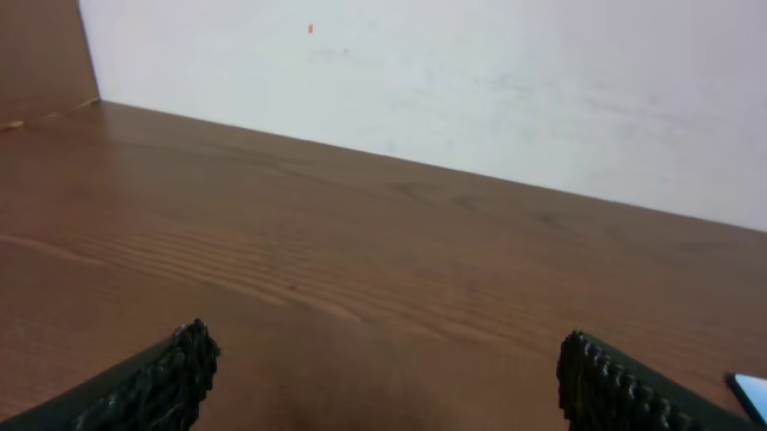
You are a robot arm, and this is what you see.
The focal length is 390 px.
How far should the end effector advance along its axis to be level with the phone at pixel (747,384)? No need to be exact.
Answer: About 6 inches along the axis.
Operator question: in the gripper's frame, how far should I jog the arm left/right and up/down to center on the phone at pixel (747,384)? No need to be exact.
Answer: Move the gripper 12 inches right and 8 inches down.
